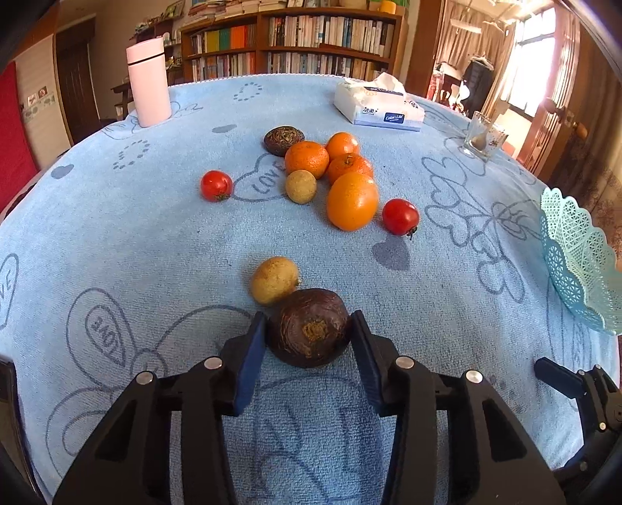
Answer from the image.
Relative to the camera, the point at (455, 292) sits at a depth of 0.148 meters.
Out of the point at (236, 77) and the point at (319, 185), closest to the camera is the point at (319, 185).
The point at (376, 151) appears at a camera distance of 0.252 meters.
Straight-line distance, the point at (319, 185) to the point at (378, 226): 0.064 meters.
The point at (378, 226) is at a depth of 0.181 meters.
